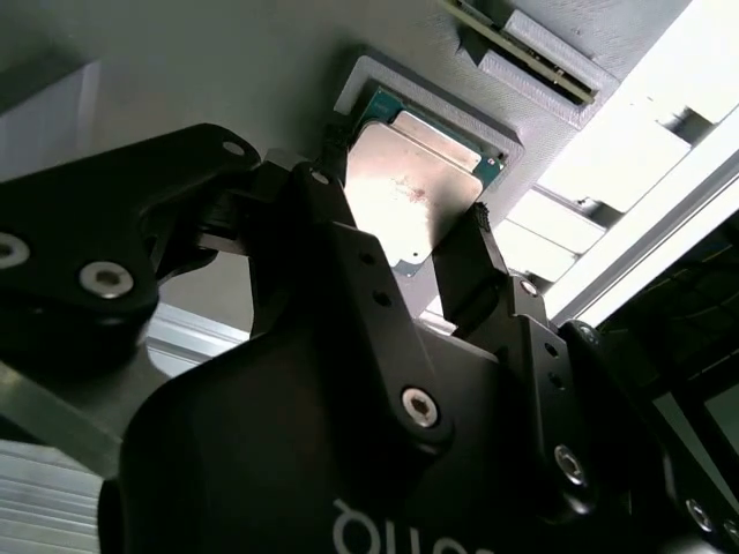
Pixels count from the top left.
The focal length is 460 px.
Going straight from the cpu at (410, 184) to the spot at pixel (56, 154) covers 10.8 centimetres.
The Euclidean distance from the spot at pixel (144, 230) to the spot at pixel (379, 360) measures 4.8 centimetres.
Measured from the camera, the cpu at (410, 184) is 14.6 centimetres away.
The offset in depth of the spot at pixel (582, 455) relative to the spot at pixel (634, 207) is -9.4 centimetres.
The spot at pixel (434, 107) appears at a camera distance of 13.3 centimetres.
